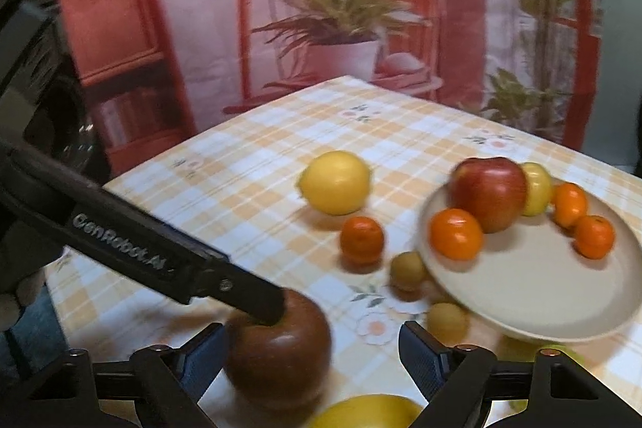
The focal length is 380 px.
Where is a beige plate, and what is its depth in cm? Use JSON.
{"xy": [528, 282], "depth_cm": 24.8}
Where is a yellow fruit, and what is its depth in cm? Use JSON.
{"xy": [335, 183], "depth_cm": 30.6}
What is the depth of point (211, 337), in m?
0.113
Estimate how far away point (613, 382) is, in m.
0.174
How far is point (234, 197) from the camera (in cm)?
38.5
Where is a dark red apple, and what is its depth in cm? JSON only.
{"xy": [485, 187], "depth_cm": 25.8}
